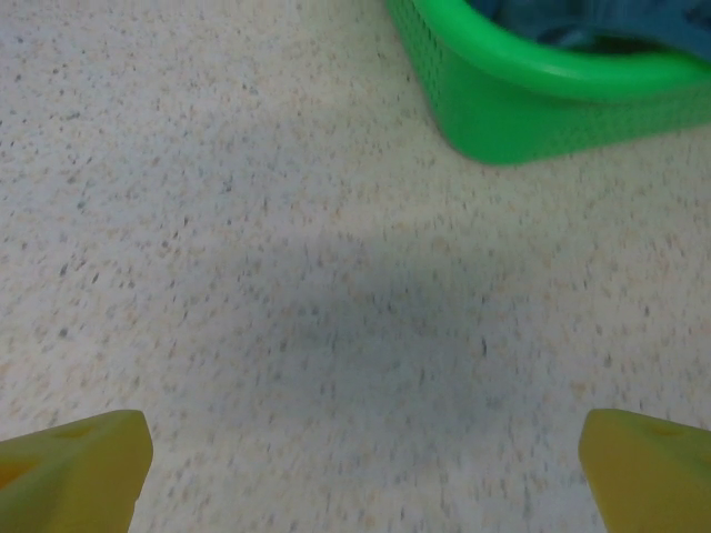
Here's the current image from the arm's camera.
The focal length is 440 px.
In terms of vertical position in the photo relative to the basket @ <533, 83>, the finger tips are further down.
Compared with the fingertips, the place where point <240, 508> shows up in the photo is lower.
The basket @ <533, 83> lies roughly 0.125 meters from the fingertips.
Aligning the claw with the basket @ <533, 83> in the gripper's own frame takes 0.057 meters to the right and 0.064 meters up.
